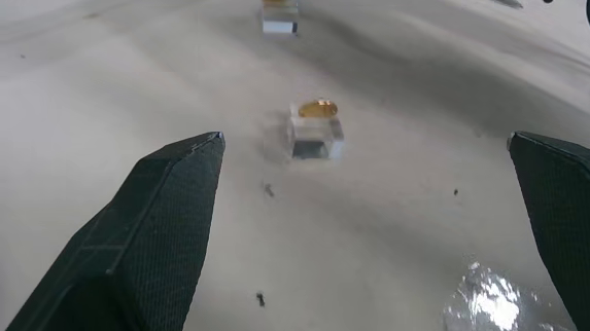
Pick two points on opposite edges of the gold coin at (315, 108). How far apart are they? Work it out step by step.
Real size: about 2.2 cm
Endpoints: (299, 108), (337, 108)
Size in the image = 337 - 299 = 38 px
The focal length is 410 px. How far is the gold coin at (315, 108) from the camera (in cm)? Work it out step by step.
Depth = focal length * real size / size in the image = 410 * 2.2 / 38 = 23.7 cm
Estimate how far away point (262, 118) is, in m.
0.253
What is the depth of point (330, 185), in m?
0.224
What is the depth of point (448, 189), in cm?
23.8
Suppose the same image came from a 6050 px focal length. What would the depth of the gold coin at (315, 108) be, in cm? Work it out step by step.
Depth = focal length * real size / size in the image = 6050 * 2.2 / 38 = 350.3 cm
